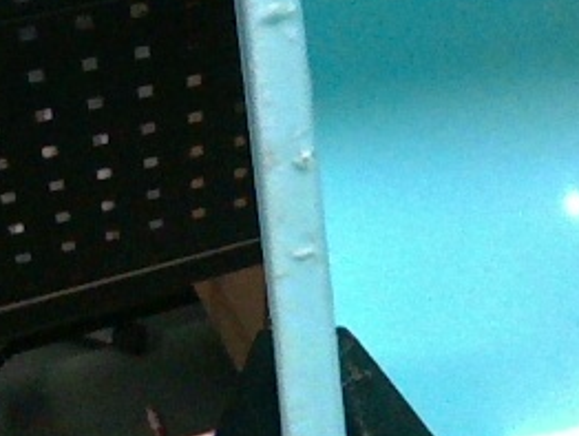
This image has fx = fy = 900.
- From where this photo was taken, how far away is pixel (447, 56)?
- 16.8 cm
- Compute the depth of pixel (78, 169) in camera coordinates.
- 67.2 cm
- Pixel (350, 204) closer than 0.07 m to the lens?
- no
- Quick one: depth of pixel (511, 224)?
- 17.1 cm
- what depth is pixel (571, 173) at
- 17.4 cm
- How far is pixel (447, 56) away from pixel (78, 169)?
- 53.9 cm
